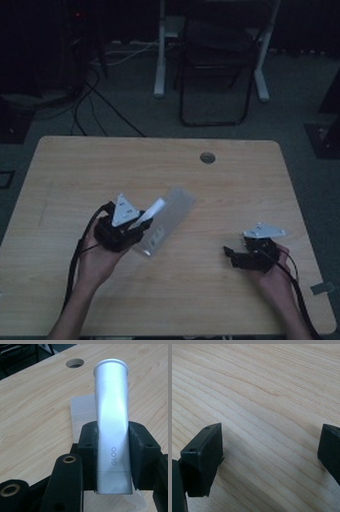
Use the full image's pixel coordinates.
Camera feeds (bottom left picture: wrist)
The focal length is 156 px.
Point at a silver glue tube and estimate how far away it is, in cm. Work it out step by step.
Position in the image: (112, 416)
Edge pixels: (98, 427), (128, 426)
Size in pixels = √((128 − 98)² + (427 − 426)²) = 30 px
Physical size ≈ 1.9 cm
Distance = focal length × physical size / size in pixels = 156 × 1.9 / 30 = 9.9 cm
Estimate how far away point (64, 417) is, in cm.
29.6
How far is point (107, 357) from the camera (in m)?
0.424
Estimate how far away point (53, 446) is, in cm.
25.9
